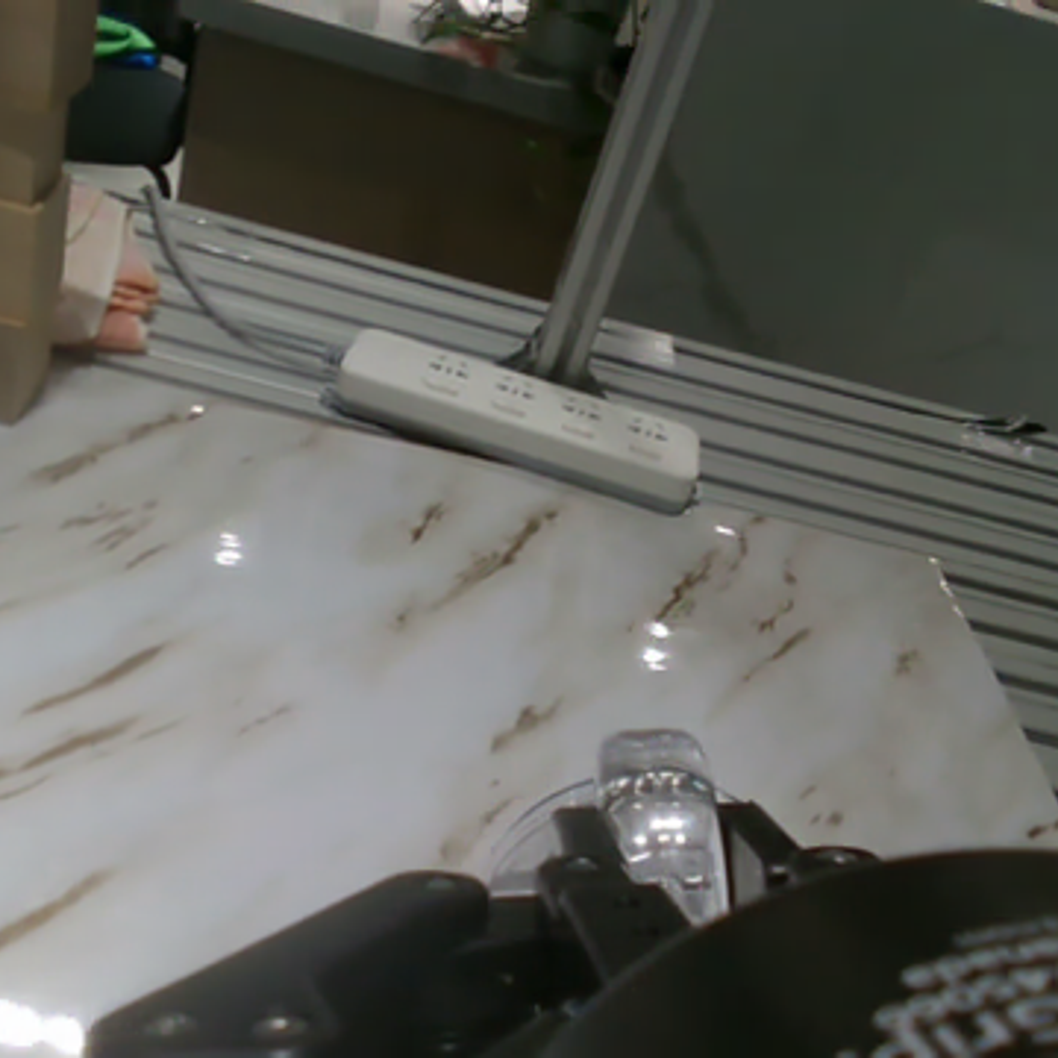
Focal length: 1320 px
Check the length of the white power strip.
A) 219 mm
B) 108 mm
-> A
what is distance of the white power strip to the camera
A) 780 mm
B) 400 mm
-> A
